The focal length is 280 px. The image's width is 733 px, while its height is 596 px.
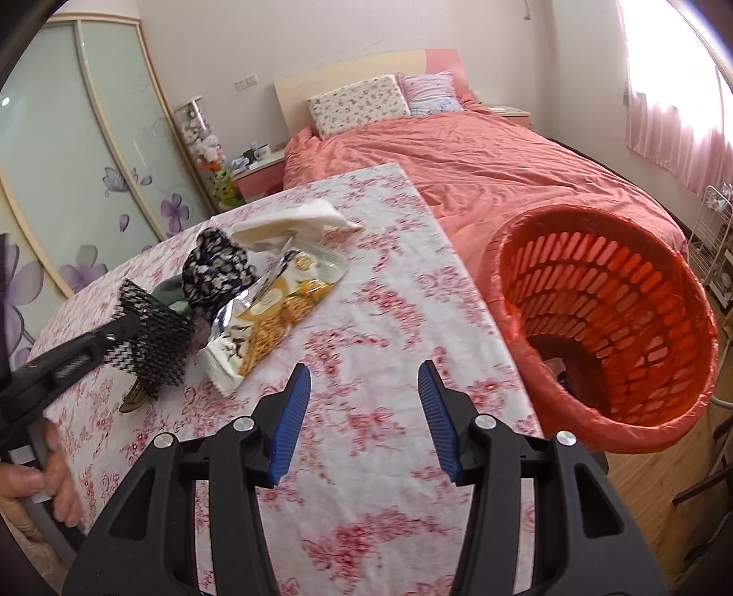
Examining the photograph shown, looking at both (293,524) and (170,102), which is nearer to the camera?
(293,524)

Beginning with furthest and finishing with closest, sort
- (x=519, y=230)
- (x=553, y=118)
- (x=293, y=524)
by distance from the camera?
1. (x=553, y=118)
2. (x=519, y=230)
3. (x=293, y=524)

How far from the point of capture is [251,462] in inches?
2.49

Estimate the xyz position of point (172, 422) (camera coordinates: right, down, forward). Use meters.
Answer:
(-0.152, 0.097, 0.169)

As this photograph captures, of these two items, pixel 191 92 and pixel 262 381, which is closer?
pixel 262 381

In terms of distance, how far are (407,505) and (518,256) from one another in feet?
0.86

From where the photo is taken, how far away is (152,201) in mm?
1309

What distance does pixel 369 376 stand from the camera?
17.0 cm

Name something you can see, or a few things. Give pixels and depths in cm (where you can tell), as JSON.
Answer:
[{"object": "snack wrapper", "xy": [280, 312], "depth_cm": 20.5}, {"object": "orange slatted trash basket", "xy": [609, 321]}, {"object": "coral duvet", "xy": [481, 161], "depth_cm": 99.8}, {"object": "pink curtain", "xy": [674, 119]}, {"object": "wardrobe", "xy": [69, 161]}]

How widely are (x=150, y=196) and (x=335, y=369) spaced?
72.84 inches

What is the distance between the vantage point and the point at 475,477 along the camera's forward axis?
6.1 cm

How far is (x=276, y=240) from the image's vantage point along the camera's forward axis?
243mm

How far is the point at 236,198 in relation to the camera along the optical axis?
1962 mm

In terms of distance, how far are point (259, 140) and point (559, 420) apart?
2.37 meters

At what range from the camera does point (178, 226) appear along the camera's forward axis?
5.199ft

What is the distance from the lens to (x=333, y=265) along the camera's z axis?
0.24m

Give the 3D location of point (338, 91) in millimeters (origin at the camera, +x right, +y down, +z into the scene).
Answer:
(-187, -1449, 1576)

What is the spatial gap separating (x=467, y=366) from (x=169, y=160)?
229.0 centimetres
